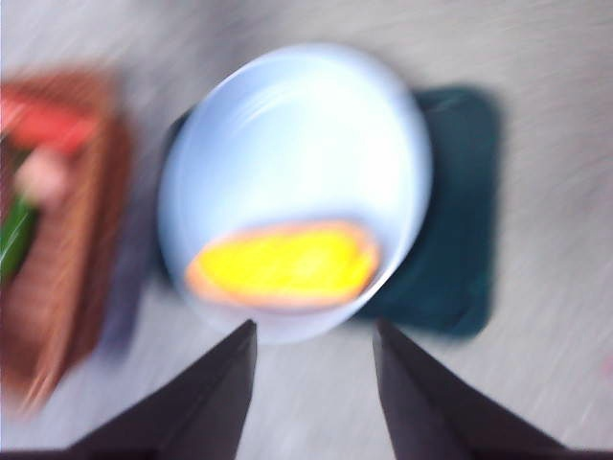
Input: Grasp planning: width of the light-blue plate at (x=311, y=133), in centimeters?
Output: 23.5 cm
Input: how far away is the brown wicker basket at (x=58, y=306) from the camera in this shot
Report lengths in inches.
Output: 12.5 in
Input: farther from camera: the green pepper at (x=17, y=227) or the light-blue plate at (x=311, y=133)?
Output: The green pepper
